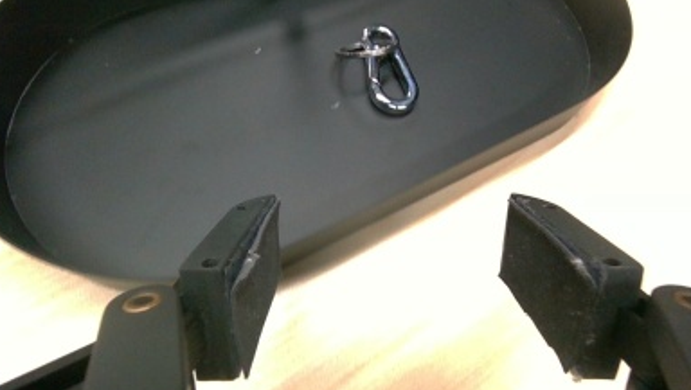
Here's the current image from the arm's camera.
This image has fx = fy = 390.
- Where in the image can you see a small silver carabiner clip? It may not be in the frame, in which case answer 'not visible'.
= (387, 69)
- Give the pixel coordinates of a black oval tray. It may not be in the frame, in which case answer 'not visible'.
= (108, 151)
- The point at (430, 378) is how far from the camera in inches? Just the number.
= 5.6
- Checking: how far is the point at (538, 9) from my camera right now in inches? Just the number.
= 8.9
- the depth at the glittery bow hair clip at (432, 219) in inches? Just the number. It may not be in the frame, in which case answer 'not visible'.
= not visible
